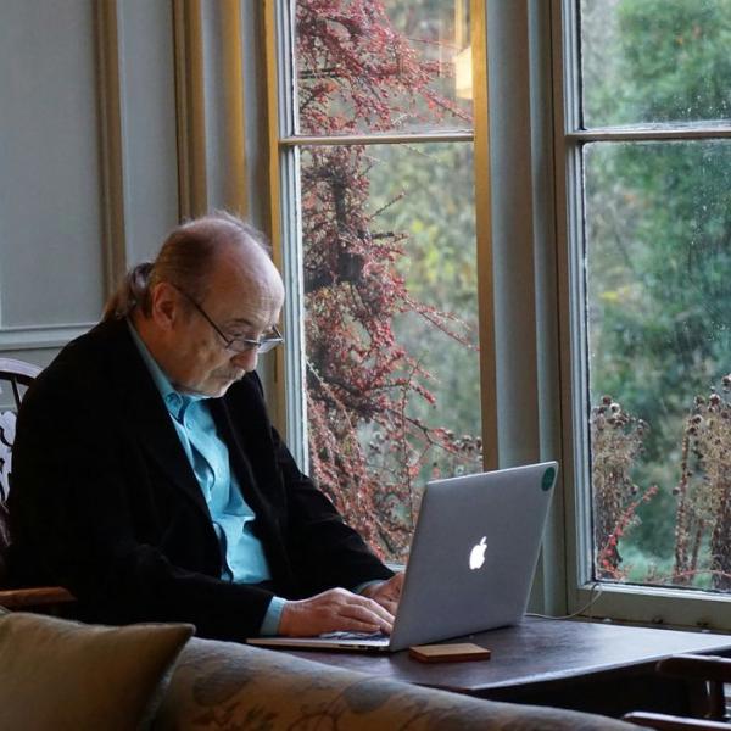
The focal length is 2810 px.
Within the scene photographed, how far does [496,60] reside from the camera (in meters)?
6.55

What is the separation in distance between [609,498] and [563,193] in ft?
2.34

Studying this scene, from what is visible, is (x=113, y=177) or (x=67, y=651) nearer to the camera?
(x=67, y=651)

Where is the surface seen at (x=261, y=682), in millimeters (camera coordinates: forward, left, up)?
(3061, 114, -346)

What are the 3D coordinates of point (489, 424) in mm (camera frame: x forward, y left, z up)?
(6638, -292, -140)

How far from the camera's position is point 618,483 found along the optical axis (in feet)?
21.1

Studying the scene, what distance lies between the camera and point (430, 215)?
22.8 ft

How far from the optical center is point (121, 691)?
310cm

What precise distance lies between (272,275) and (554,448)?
159 cm

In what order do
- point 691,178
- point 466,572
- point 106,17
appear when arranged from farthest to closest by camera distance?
point 106,17 → point 691,178 → point 466,572

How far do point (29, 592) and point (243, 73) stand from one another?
2902 millimetres

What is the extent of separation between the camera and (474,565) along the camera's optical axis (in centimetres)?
432

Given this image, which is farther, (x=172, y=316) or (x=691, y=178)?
(x=691, y=178)

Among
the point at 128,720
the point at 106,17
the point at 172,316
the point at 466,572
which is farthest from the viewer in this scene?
the point at 106,17

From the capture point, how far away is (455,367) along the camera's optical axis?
691cm

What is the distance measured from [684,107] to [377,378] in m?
1.38

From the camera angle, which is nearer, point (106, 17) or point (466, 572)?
point (466, 572)

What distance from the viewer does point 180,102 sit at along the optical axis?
7564 millimetres

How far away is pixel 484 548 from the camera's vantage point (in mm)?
4328

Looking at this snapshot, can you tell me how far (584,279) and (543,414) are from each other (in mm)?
332

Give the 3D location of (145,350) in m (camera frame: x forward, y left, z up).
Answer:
(5.12, 0.40, 0.03)

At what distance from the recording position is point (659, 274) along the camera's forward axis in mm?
6268

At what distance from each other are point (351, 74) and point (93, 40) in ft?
2.31
